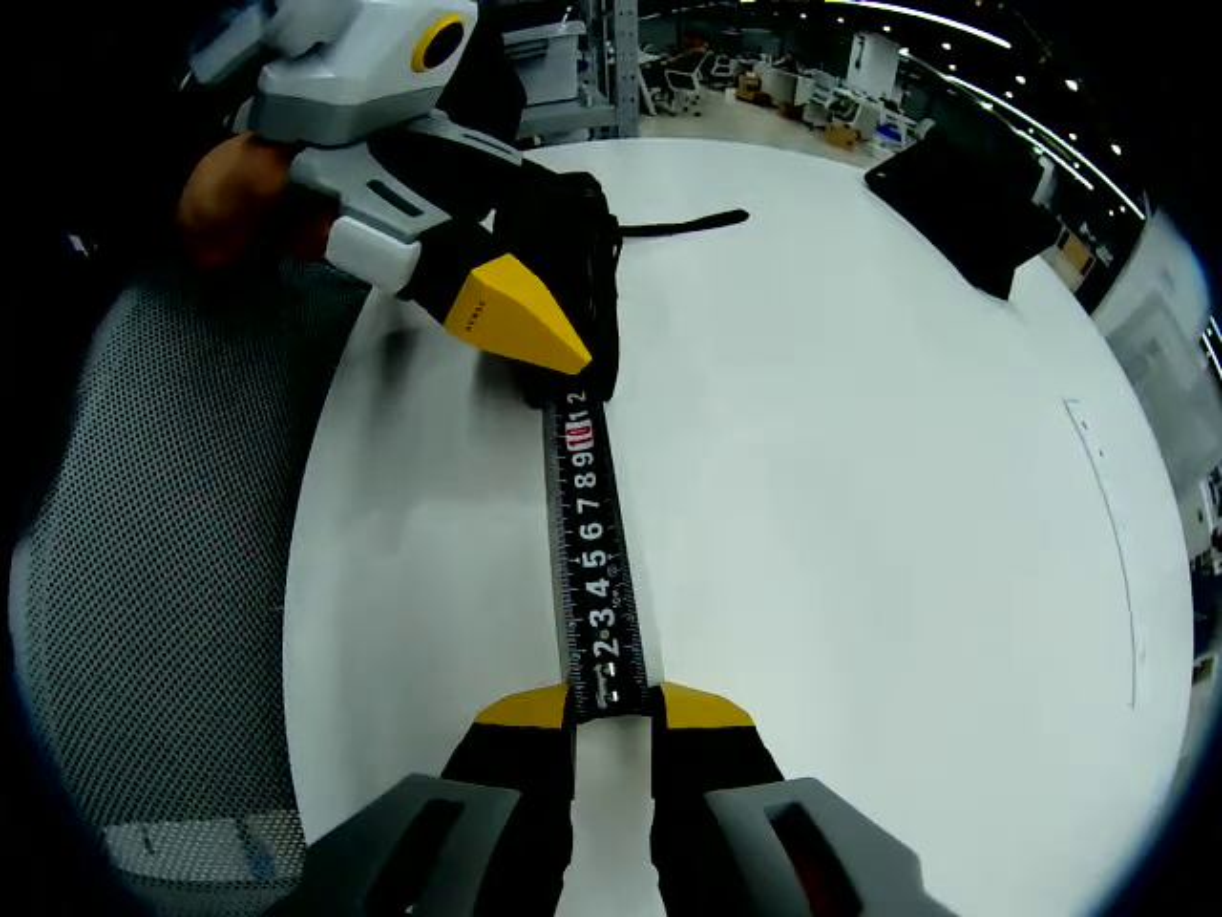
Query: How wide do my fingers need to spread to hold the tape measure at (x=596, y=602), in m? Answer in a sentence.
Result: The width of the tape measure at (x=596, y=602) is 0.023 m.
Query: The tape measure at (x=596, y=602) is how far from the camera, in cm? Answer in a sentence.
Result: Along the camera's viewing axis, the tape measure at (x=596, y=602) is 11.5 cm out.
